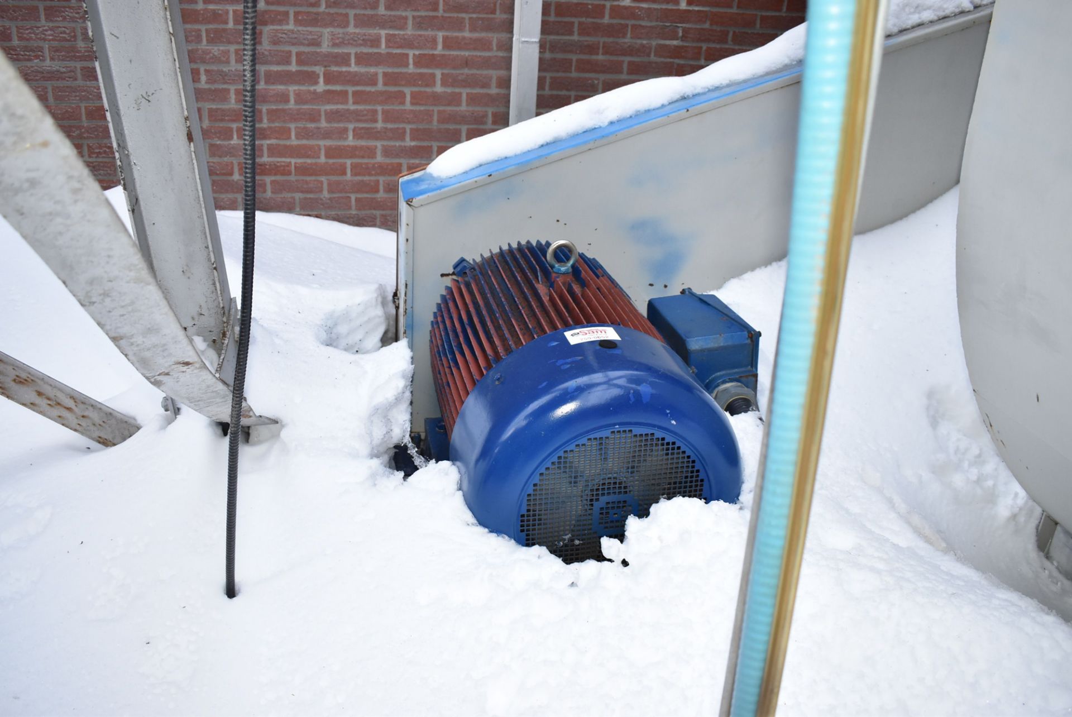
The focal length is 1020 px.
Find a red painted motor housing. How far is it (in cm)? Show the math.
Location: (517, 312)
Edges: (433, 350), (604, 269)
Size in pixels = √((604 − 433)² + (350 − 269)²) = 189 px
Actual size ≈ 47.9 cm
Depth = focal length × actual size / size in pixels = 1020 × 47.9 / 189 = 258.5 cm
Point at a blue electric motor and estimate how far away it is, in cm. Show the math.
Location: (570, 403)
Edges: (455, 265), (706, 500)
Size in pixels = √((706 − 455)² + (500 − 265)²) = 344 px
Actual size ≈ 75.9 cm
Depth = focal length × actual size / size in pixels = 1020 × 75.9 / 344 = 225.1 cm
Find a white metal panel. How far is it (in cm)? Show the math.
Location: (694, 185)
Edges: (402, 275), (972, 94)
Size in pixels = √((972 − 402)² + (275 − 94)²) = 598 px
Actual size ≈ 177.2 cm
Depth = focal length × actual size / size in pixels = 1020 × 177.2 / 598 = 302.2 cm
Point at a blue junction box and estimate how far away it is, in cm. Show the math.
Location: (710, 342)
Edges: (666, 296), (757, 406)
Size in pixels = √((757 − 666)² + (406 − 296)²) = 143 px
Actual size ≈ 37.9 cm
Depth = focal length × actual size / size in pixels = 1020 × 37.9 / 143 = 270.3 cm
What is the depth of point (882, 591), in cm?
206.6
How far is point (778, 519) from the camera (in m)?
1.325
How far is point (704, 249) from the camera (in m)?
3.146
